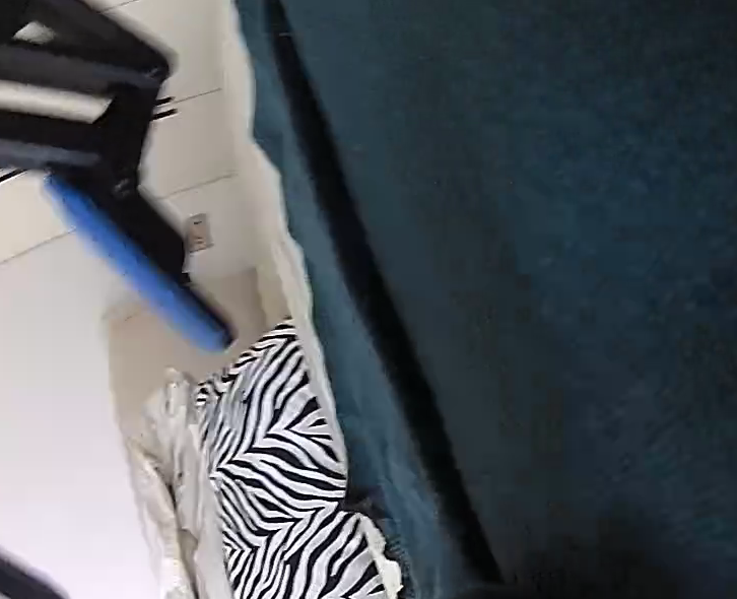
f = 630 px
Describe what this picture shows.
A black gripper with a blue-padded finger hovers near a black-and-white striped item and some crumpled pale material, beside a large dark teal surface with a black strip along it.
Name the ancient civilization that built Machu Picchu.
Machu Picchu was built by the Inca civilization.
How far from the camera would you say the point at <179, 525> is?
Roughly 97.1 cm
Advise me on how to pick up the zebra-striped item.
Pinch a loose fold or edge of it and lift slowly so it doesn't snag on the material around it.
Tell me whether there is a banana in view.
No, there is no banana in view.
